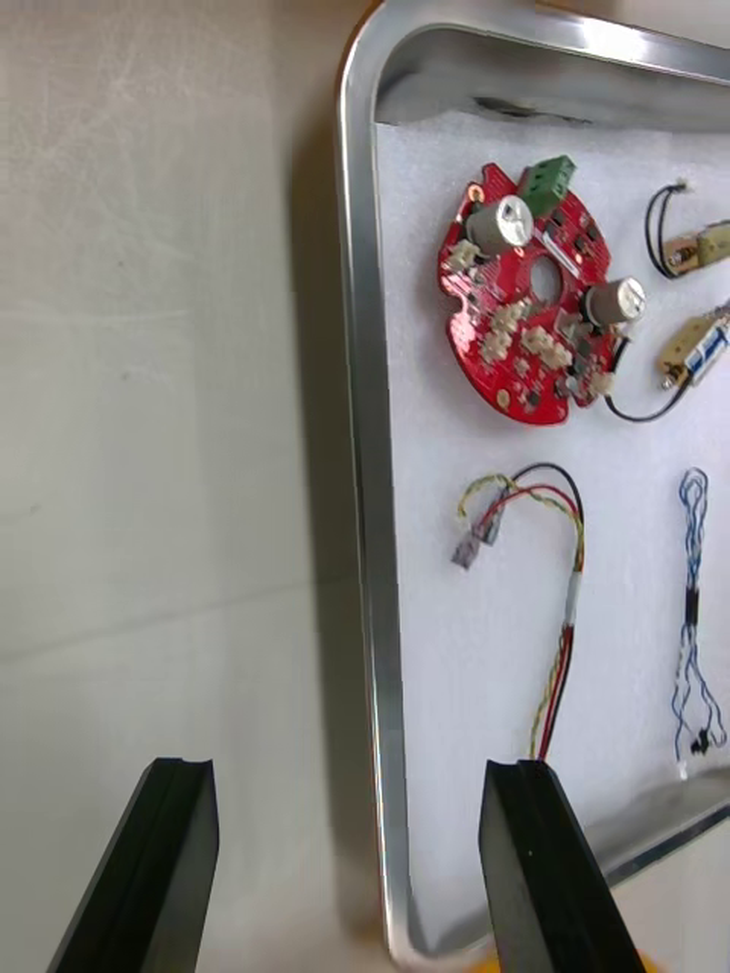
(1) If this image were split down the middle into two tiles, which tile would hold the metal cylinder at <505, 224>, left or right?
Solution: Right
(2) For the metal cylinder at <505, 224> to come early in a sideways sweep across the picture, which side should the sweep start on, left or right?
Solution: Right
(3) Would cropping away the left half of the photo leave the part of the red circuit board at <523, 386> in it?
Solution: Yes
